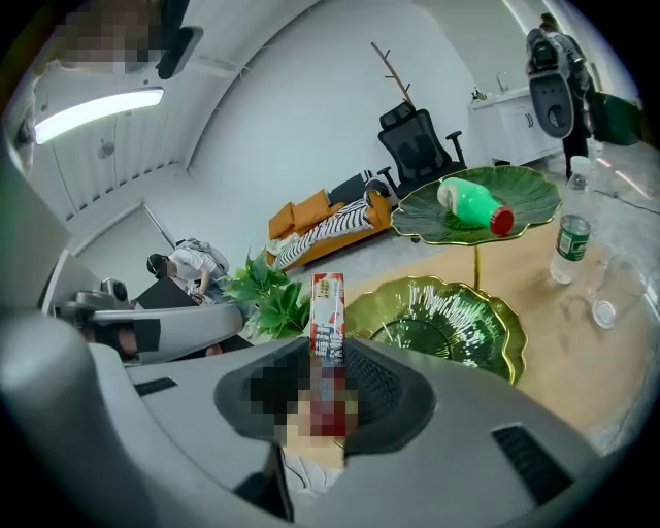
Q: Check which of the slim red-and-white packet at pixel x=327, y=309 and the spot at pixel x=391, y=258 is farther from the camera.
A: spot at pixel x=391, y=258
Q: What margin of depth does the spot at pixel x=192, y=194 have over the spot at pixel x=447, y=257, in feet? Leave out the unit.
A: 5.8
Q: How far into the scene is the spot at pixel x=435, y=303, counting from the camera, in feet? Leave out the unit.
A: 0.5
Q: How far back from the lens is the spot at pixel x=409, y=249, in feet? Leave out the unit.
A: 3.9
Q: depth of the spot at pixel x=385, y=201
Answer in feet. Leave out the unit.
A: 4.1
